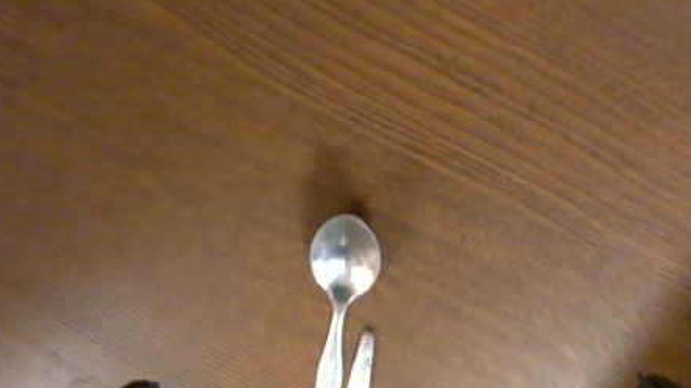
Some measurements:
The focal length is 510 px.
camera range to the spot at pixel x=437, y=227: 8 inches
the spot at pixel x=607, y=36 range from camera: 7 inches
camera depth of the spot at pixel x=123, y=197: 8 inches
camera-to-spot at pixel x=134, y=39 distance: 8 inches
